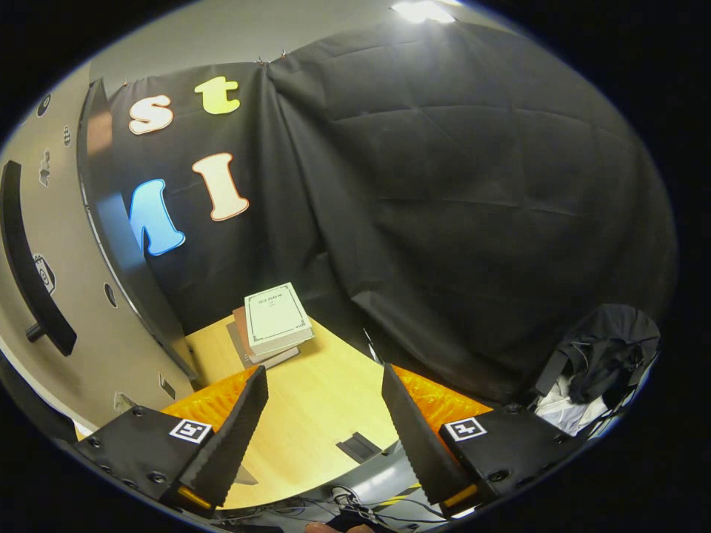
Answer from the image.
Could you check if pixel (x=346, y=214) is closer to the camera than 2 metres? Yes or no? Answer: Yes
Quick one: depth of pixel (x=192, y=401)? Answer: About 7.4 centimetres from the camera.
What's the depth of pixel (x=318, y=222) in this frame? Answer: It's 92.9 centimetres away.
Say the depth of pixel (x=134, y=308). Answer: 27.7 centimetres.
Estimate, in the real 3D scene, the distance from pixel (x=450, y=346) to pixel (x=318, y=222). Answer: Just about 78.5 centimetres.
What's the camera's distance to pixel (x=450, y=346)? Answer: Somewhere near 84.9 centimetres.
